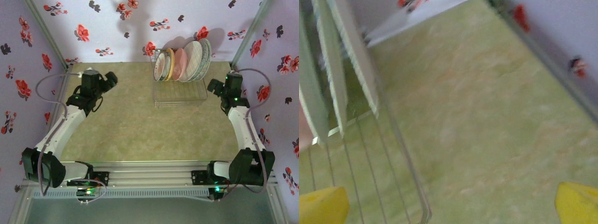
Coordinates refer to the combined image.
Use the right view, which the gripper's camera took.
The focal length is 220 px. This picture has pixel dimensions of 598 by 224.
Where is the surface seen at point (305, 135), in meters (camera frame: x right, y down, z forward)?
(-0.194, 0.032, 0.287)

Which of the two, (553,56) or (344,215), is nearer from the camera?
(344,215)

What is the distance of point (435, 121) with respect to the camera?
0.36 metres

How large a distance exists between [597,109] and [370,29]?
446mm

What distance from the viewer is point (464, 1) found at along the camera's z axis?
0.48 m

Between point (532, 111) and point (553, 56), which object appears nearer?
point (532, 111)

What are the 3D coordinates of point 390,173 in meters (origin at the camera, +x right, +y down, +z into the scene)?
(-0.089, 0.095, 0.331)

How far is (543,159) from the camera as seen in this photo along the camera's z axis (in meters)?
0.30

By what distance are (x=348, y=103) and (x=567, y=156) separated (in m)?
0.38

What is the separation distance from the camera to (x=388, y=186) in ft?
1.06

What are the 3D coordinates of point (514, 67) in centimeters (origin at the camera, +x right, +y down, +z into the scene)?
(11.6, -7.8, 37.6)

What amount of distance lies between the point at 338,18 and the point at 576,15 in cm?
32.8

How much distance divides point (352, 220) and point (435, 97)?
8.98 inches

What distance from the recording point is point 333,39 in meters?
0.21

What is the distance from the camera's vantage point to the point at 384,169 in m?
0.34

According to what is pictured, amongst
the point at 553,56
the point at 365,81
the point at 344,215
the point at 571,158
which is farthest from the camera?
the point at 553,56

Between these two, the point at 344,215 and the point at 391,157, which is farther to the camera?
the point at 391,157

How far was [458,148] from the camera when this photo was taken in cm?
32.9

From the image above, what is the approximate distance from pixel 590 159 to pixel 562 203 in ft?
0.81

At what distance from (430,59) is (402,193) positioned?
0.25 m

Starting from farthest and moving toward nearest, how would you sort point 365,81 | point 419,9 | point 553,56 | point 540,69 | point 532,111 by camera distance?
point 419,9 → point 553,56 → point 540,69 → point 532,111 → point 365,81

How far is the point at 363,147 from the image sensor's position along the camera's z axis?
0.36m

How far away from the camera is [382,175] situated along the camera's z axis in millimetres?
332
